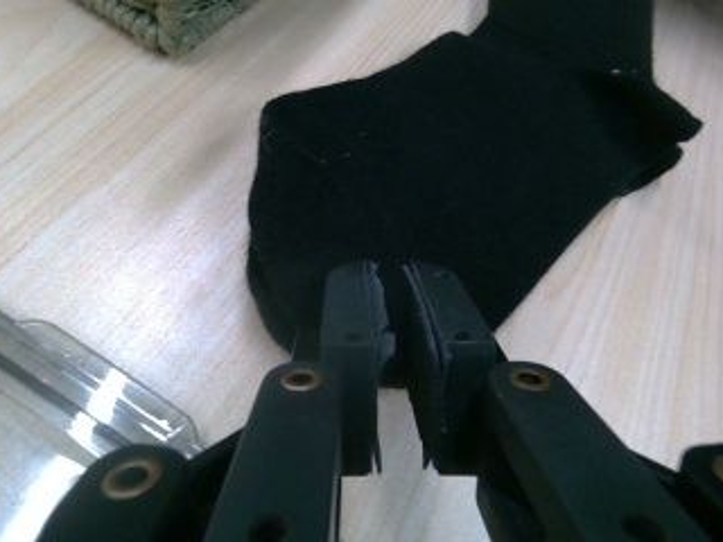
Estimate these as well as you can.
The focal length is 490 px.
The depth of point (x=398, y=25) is 18.5 centimetres.
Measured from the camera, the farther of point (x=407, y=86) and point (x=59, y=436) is point (x=407, y=86).
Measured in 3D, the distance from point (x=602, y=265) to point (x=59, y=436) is 16.0 centimetres.
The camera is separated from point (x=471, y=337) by 7.3 centimetres.
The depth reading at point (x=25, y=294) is 10.2 centimetres.
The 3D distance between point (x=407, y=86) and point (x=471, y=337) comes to 11.3 centimetres.
